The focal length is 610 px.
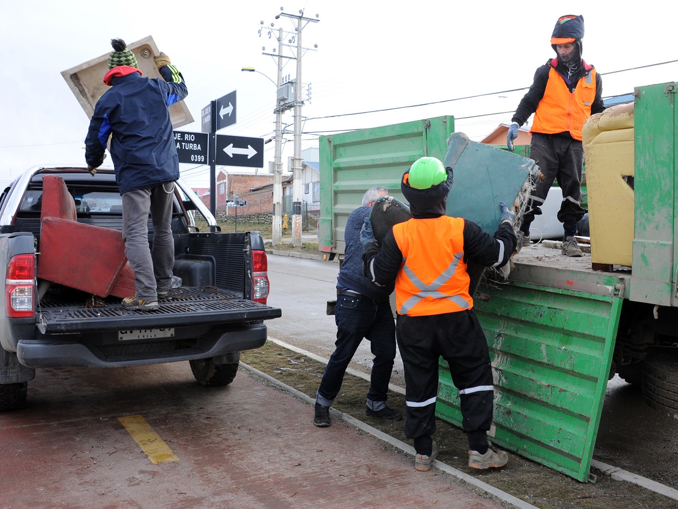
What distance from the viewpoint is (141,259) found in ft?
14.6

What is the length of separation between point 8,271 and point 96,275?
666 millimetres

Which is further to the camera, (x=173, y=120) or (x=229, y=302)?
(x=173, y=120)

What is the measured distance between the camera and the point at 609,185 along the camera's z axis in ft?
11.4

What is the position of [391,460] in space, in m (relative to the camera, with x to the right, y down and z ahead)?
(0.33, 1.29, 3.85)

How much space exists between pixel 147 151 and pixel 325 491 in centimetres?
271

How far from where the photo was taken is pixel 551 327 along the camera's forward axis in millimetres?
3725

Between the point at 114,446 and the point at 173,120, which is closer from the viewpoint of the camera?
the point at 114,446

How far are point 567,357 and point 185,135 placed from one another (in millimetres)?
6362

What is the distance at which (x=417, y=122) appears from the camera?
505cm

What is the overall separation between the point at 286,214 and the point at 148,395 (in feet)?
109

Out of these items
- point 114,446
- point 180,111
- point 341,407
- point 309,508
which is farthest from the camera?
point 180,111

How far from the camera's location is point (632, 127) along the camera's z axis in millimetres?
3394

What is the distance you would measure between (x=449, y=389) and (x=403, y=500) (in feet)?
4.28

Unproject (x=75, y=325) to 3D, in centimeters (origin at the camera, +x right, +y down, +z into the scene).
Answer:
(-164, 44, 382)

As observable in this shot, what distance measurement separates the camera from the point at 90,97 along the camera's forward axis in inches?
258

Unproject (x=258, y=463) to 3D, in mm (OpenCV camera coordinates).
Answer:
(-495, 1291, 3790)

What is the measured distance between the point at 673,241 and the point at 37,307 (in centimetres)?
381

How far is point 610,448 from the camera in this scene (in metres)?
4.23

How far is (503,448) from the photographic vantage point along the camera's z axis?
13.1ft

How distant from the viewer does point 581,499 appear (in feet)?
10.7

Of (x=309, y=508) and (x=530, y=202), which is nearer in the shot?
(x=309, y=508)

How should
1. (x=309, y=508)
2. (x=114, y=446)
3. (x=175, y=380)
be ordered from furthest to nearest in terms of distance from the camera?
(x=175, y=380) > (x=114, y=446) > (x=309, y=508)
